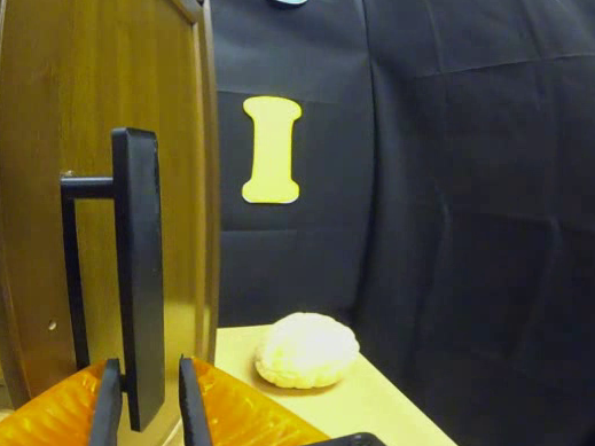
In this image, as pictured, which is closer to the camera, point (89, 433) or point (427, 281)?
point (89, 433)

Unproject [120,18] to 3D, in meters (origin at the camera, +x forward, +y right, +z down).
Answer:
(0.154, -0.085, -0.128)

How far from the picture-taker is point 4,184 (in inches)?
3.45

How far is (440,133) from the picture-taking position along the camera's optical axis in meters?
0.817

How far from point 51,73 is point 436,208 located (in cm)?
86.3

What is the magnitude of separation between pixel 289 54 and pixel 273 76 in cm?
8.9

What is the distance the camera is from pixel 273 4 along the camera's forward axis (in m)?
0.833

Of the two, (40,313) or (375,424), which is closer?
(40,313)

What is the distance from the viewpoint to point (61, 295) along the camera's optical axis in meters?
0.118

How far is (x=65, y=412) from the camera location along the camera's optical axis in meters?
0.083

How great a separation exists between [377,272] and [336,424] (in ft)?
2.042

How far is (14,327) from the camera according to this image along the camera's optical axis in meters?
0.095

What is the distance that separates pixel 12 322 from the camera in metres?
0.094

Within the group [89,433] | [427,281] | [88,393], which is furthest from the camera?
[427,281]

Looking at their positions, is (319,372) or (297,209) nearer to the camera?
(319,372)

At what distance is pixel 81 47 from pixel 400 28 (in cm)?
97.7

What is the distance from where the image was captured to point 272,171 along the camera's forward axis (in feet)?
2.910

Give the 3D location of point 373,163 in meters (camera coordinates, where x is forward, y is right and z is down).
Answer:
(1.007, 0.220, -0.177)

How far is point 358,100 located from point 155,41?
83.9 centimetres

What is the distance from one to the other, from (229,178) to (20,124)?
2.504 feet

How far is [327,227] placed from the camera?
0.981 meters

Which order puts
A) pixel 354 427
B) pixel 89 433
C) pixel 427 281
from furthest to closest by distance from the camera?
pixel 427 281
pixel 354 427
pixel 89 433

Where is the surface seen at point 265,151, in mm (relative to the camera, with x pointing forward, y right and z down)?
(872, -73, -192)
